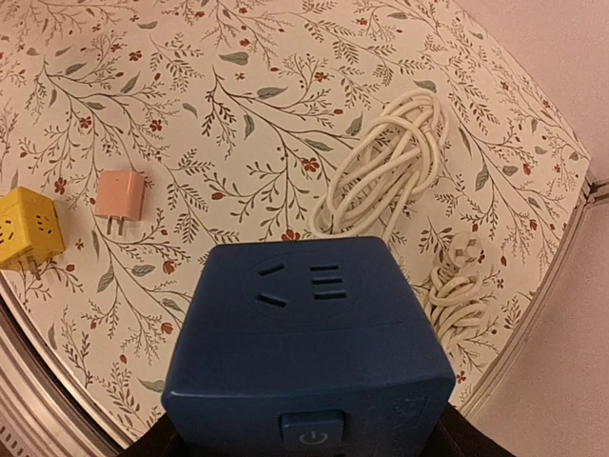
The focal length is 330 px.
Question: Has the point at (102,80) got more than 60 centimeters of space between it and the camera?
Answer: No.

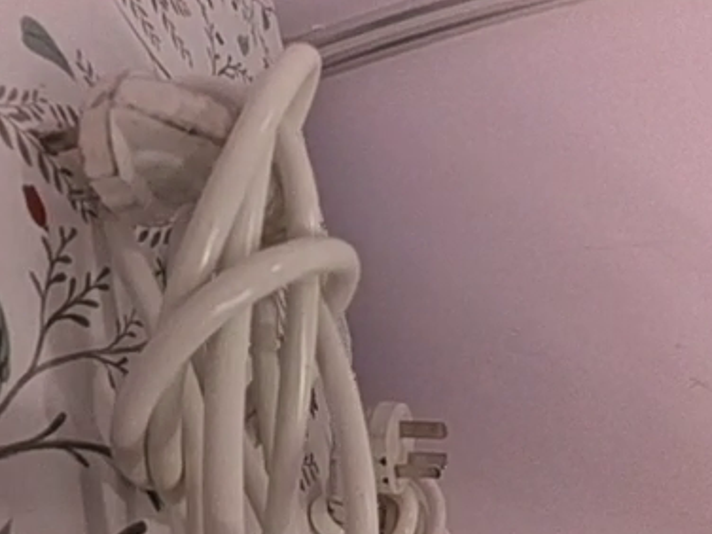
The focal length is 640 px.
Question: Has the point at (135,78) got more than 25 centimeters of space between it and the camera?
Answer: No.

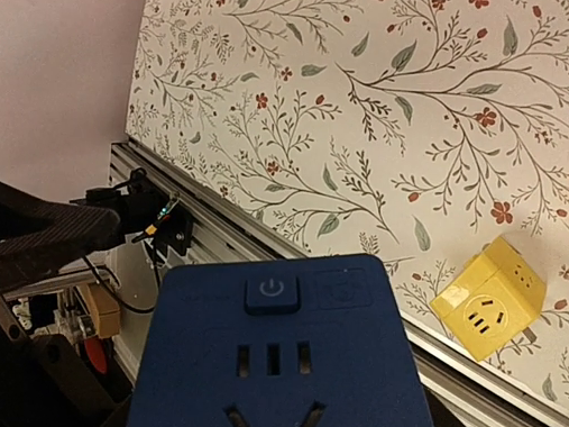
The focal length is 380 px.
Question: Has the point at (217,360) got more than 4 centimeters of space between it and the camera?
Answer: Yes.

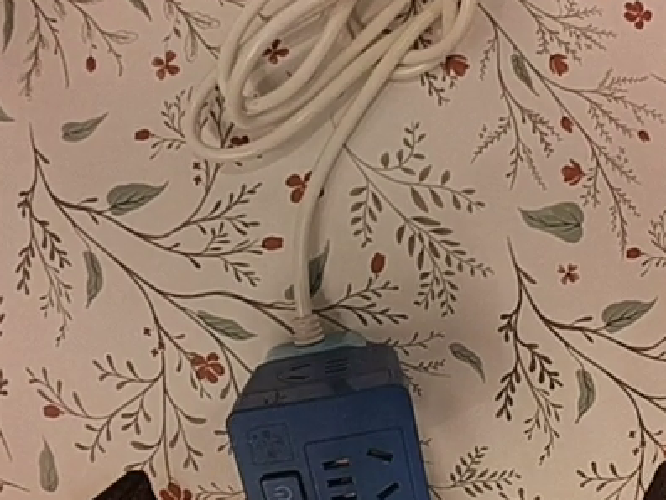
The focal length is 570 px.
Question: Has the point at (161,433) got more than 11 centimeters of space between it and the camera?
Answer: Yes.

